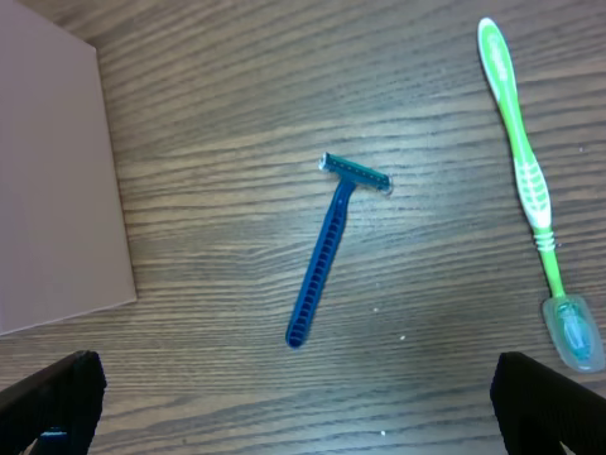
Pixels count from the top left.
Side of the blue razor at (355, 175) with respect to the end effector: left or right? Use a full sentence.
From the hand's current position, the blue razor at (355, 175) is to the right.
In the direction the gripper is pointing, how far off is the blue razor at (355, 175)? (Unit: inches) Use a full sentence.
Ignoring sideways offset, the blue razor at (355, 175) is ahead of the fingertips along the gripper's pointing direction by 6.1 in.
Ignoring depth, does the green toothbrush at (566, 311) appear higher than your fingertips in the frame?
Yes.
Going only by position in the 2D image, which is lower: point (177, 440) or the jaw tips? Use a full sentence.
In the 2D image, point (177, 440) appears lower than the jaw tips.
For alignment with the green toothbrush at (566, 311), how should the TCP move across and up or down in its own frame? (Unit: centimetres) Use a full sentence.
The alignment correction needed for the green toothbrush at (566, 311) in the gripper's own frame is 13.4 cm to the right and 5.0 cm down.
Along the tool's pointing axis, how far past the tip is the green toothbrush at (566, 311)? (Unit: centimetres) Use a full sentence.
Measured along the approach axis, the fingertips are short of the green toothbrush at (566, 311) by 9.3 cm.
